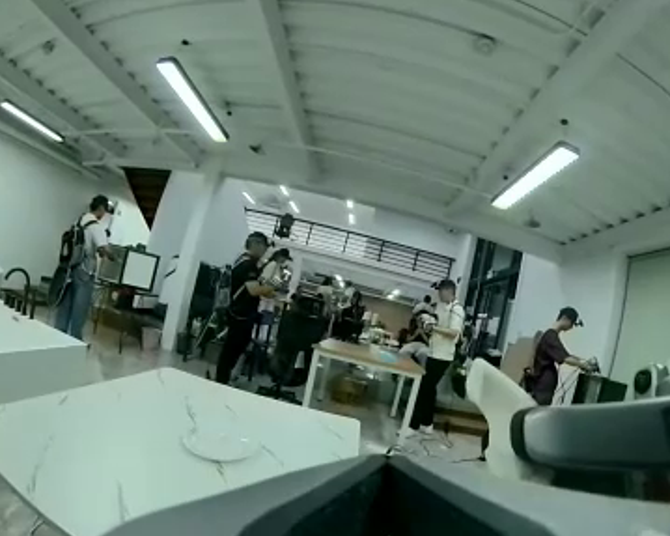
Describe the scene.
Several people, some wearing caps and backpacks, stand around a large white room with long ceiling lights and an upper level behind a railing. A white table with a clear, round dish-like object is in the foreground, and a table with a wooden top stands further back. Parts of the gripper show along the bottom and right of the view.
Which object, the surface at (409, 73) or the surface at (331, 245), has more distance to the camera?
the surface at (331, 245)
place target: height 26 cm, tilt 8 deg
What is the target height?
The target height is 26 cm.
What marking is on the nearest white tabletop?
It has thin grey, marble-like veins.
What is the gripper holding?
Nothing that can be seen.
